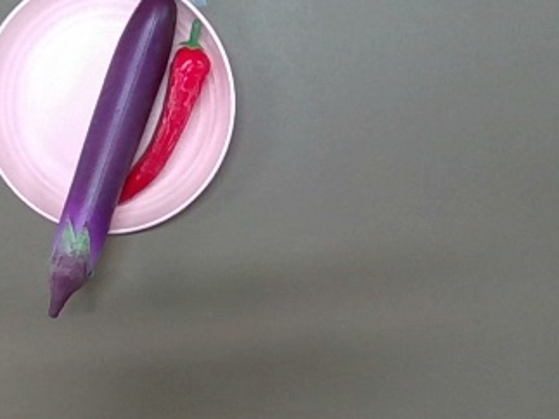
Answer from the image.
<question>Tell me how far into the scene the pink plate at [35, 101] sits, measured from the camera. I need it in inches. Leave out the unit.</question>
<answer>19.9</answer>
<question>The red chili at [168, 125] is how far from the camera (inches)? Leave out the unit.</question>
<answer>20.0</answer>
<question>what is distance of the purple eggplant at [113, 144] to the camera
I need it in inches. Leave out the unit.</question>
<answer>19.1</answer>
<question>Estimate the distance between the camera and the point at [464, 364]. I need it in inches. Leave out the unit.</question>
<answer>22.3</answer>
